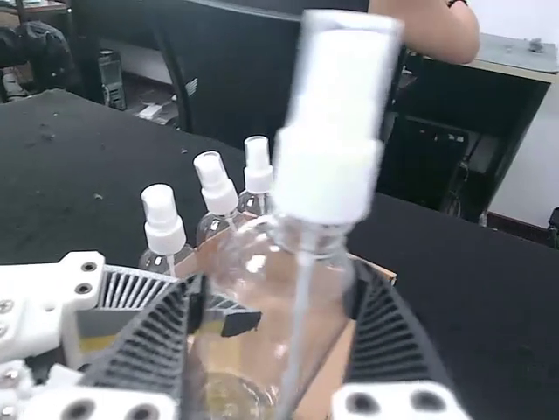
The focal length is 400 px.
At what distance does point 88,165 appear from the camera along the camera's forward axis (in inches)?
18.75

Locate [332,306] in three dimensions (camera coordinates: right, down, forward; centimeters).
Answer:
(1.6, 2.9, 11.2)

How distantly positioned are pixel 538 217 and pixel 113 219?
1544mm

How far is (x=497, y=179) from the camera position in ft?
4.670

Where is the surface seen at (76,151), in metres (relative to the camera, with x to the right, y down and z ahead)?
(-0.249, -0.067, 0.500)

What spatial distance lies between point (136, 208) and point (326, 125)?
36.3cm

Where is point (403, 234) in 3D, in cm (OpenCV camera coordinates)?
(13.3, 3.1, 41.2)

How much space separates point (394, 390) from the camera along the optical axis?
0.076m

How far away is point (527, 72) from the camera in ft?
3.779

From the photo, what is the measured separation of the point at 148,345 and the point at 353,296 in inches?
2.21

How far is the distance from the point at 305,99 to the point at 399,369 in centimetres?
6.3

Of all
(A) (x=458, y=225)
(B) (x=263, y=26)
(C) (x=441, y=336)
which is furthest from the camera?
(B) (x=263, y=26)

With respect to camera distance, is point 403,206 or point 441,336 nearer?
point 441,336

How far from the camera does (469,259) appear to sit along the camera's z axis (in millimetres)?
389

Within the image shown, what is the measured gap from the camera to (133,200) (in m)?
0.427

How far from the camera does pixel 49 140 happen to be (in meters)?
0.518

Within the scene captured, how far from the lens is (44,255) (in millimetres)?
356

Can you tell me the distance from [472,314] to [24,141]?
551mm

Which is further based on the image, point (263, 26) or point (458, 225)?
point (263, 26)

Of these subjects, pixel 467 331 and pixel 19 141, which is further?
pixel 19 141

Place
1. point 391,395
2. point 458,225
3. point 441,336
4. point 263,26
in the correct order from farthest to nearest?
1. point 263,26
2. point 458,225
3. point 441,336
4. point 391,395

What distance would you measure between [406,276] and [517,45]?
52.59 inches

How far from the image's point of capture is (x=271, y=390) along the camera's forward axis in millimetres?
119
